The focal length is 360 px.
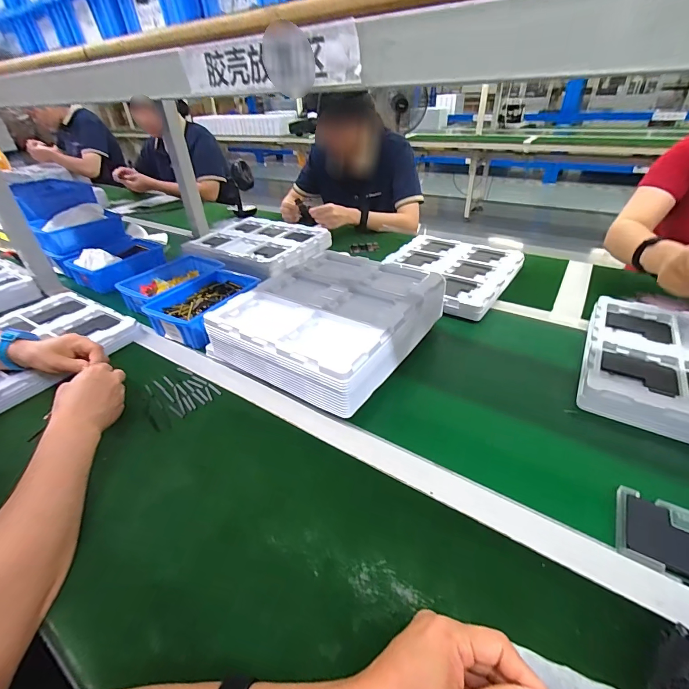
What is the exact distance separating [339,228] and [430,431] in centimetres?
67.1

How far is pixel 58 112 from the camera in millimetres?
1577

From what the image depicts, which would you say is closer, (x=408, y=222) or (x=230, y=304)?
(x=230, y=304)

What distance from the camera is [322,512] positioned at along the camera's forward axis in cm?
39.5

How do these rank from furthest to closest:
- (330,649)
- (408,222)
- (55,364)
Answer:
(408,222)
(55,364)
(330,649)

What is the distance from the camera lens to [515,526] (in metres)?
0.376

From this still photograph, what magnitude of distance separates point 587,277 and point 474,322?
346 mm

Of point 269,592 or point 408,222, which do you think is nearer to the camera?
point 269,592

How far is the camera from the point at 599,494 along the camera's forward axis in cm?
47.8

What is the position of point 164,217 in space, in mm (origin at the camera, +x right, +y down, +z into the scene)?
(-657, -464, 1321)

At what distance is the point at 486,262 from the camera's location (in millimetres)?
848

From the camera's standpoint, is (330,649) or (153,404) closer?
(330,649)

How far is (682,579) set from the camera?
1.111ft

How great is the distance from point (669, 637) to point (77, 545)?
52.9cm

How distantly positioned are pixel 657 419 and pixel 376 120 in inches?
39.03

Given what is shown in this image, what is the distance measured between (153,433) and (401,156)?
0.991 m

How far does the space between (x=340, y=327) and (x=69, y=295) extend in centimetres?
60.5

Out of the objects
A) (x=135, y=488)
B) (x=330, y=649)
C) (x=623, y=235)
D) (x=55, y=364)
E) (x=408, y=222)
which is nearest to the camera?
(x=330, y=649)

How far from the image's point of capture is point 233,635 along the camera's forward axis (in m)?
0.311

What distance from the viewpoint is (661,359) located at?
530mm

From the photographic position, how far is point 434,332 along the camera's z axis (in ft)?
2.267

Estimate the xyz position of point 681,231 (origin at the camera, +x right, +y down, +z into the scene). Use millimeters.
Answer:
(787, -264, 845)

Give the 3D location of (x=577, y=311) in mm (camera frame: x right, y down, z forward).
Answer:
(454, -64, 706)
